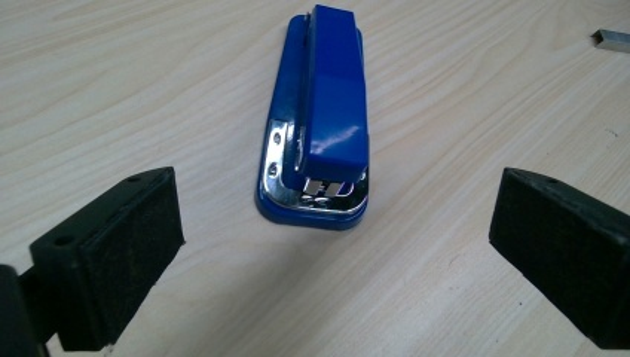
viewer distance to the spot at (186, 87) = 185 mm
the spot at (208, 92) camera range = 187 mm
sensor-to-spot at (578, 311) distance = 69 mm
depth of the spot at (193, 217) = 158 mm
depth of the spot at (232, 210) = 163 mm
